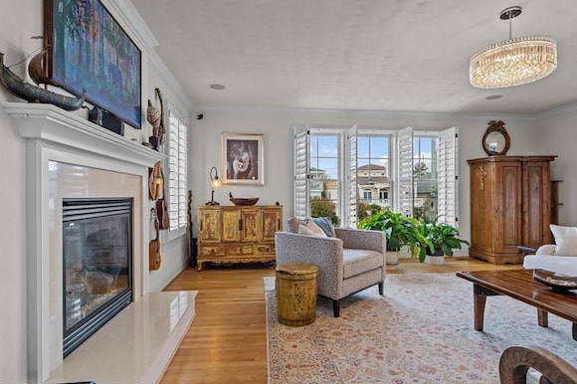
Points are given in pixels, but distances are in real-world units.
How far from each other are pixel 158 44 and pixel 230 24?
0.81 metres

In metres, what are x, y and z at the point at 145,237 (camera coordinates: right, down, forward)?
(-1.25, 0.40, 2.64)

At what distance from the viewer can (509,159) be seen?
457 centimetres

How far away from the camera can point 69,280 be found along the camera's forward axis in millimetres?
1706

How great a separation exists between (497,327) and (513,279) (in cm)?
43

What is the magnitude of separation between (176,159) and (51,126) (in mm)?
2569

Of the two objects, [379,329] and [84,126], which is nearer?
[84,126]

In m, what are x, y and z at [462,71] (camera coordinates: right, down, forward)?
(2.01, -1.40, 3.44)

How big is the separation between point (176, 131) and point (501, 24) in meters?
3.64

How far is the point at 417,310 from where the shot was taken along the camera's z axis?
275 cm

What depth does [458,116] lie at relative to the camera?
5.25m

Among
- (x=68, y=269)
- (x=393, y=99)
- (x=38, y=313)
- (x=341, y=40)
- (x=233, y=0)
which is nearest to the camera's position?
(x=38, y=313)

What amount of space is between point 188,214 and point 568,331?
4.41 m

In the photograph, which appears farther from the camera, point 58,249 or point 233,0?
point 233,0

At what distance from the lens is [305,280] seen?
8.03ft

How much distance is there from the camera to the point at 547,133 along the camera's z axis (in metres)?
5.17

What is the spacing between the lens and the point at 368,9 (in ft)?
7.51

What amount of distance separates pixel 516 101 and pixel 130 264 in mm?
5611

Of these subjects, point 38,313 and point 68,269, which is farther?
point 68,269

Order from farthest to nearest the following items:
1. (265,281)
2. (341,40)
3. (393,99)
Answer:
(393,99) > (265,281) > (341,40)

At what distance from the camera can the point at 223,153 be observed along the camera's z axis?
483 cm

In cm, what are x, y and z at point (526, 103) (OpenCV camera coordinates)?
(377, -139, 467)

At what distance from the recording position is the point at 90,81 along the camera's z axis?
182 cm
